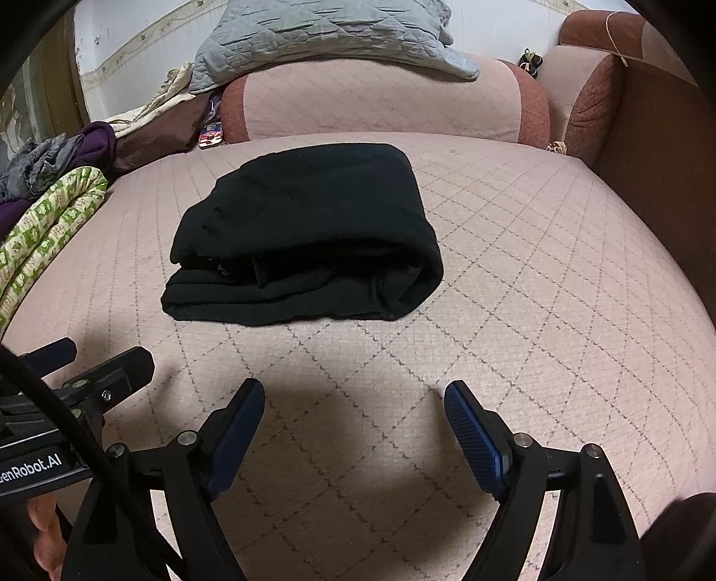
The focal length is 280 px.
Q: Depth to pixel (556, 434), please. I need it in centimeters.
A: Maybe 11.1 cm.
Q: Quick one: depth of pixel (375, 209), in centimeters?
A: Its depth is about 15.9 cm.
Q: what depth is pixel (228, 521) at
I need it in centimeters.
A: 9.4 cm or so.
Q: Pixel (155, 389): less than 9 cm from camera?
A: no
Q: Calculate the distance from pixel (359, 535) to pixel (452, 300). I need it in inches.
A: They're about 6.0 in apart.
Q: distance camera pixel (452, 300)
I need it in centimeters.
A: About 18.2 cm.
